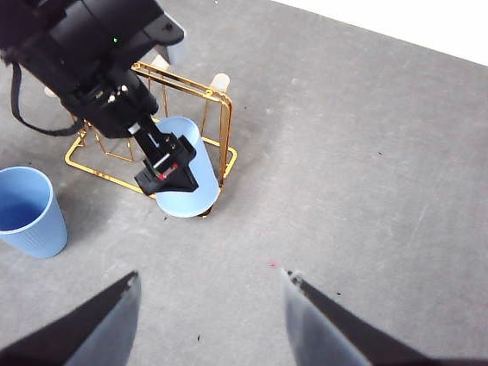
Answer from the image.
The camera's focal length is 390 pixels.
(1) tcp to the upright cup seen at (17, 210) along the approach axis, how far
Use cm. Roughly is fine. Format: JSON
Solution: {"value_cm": 33}
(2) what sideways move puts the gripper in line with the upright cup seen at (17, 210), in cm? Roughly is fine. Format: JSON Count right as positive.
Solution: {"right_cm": -24}
